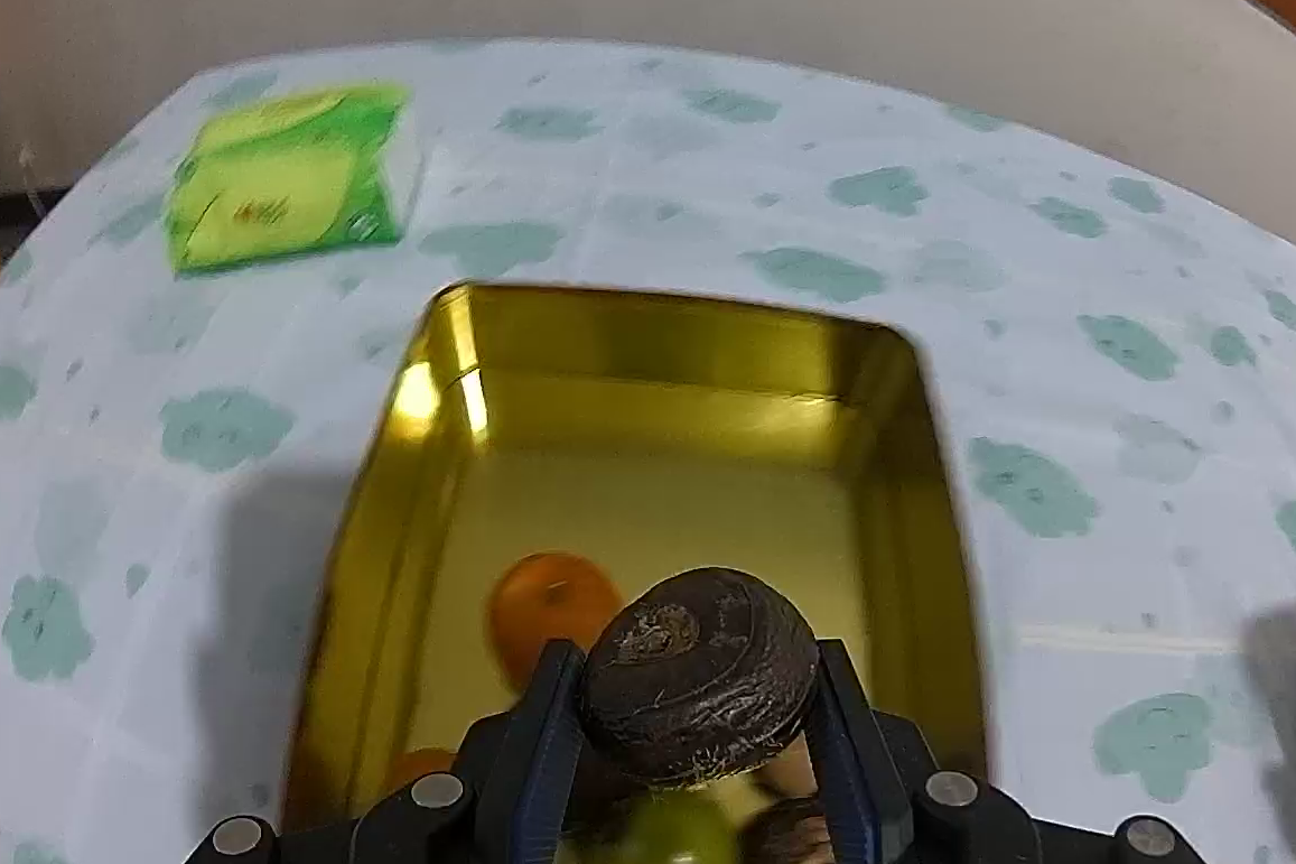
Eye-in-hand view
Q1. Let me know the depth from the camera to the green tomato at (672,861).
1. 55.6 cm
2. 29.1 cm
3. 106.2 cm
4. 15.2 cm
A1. 4

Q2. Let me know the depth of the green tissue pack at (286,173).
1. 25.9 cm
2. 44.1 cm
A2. 1

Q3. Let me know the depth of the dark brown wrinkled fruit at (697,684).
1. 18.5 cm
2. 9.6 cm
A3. 2

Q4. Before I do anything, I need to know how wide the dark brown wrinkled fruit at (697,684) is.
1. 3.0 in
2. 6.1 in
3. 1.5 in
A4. 3

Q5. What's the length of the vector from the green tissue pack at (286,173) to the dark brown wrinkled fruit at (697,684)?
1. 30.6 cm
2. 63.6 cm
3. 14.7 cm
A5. 1

